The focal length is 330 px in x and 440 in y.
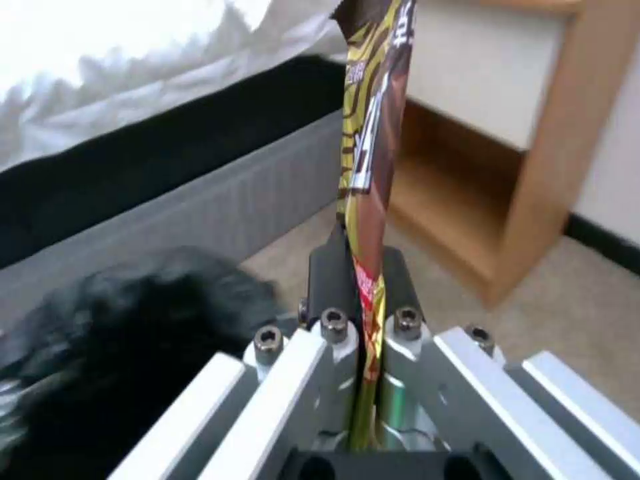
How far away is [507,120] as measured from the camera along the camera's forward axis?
20.39 inches

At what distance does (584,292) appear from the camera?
0.697 metres

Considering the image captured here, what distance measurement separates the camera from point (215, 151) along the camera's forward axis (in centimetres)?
70.1

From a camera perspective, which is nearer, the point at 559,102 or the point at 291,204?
the point at 559,102

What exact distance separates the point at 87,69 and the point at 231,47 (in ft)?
0.742

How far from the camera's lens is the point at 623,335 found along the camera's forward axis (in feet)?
2.056

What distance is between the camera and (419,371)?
0.089m

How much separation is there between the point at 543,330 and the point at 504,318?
0.071 meters

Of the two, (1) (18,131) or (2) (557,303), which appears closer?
(1) (18,131)

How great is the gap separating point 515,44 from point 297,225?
56.2cm

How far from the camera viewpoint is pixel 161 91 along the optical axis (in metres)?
0.549

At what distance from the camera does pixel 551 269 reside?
2.438 ft

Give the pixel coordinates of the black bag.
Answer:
(119,361)

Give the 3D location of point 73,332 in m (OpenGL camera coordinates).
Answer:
(-0.166, -0.047, -0.218)

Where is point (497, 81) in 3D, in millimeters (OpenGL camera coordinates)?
(277, 187, -507)

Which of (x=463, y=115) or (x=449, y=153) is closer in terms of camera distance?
(x=463, y=115)

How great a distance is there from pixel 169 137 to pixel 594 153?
0.885m

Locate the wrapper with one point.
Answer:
(370, 166)

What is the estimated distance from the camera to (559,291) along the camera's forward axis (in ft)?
2.309
